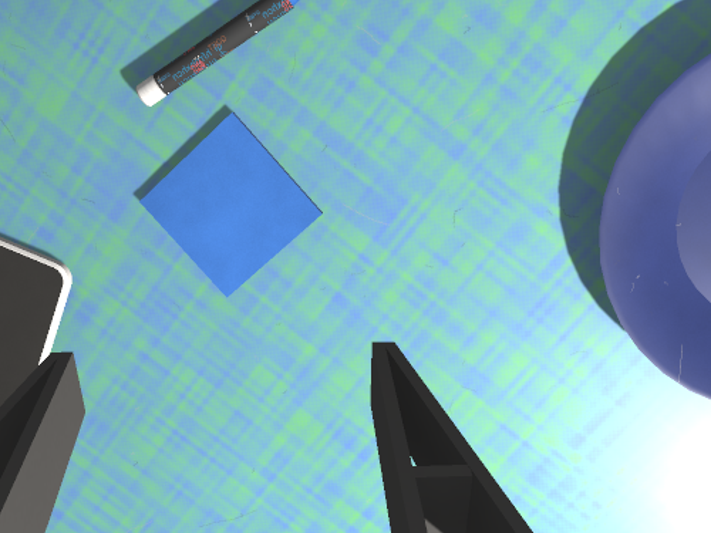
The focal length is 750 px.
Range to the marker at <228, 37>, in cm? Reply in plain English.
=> From where the picture was taken, the marker at <228, 37> is about 35.2 centimeters away.
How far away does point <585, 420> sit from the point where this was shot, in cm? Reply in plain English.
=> Point <585, 420> lies at roughly 39.4 centimeters from the camera.
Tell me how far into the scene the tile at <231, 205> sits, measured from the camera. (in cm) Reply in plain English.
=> In this image, the depth of the tile at <231, 205> is roughly 37.6 centimeters.
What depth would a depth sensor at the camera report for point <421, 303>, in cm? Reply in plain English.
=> From the viewpoint of this photo, point <421, 303> is 38.6 centimeters away.
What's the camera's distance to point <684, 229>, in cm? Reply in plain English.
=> Measured from the camera, point <684, 229> is 36.8 centimeters away.
